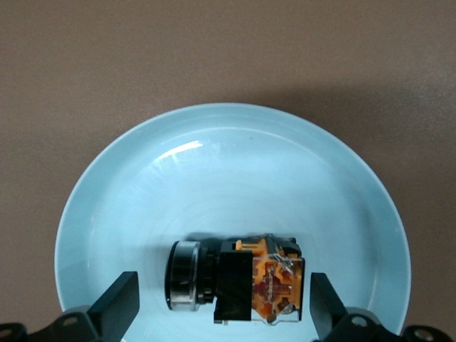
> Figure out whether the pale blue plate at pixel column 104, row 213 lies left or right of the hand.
From what I can see, left.
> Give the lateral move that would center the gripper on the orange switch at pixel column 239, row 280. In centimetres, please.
Something like 0.9cm to the right.
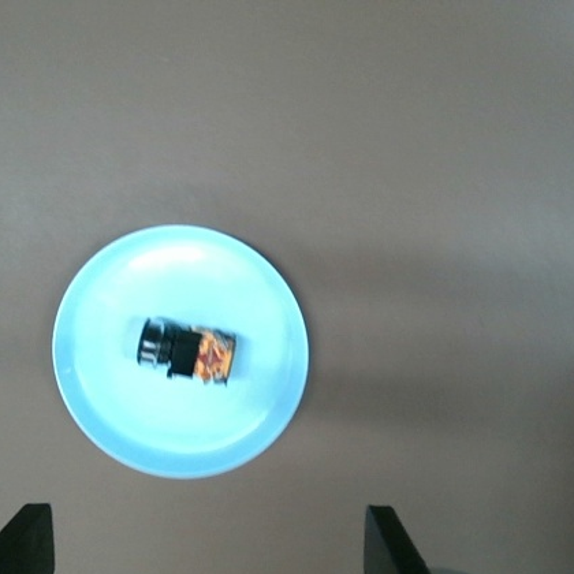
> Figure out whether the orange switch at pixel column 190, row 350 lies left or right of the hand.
From what I can see, left.
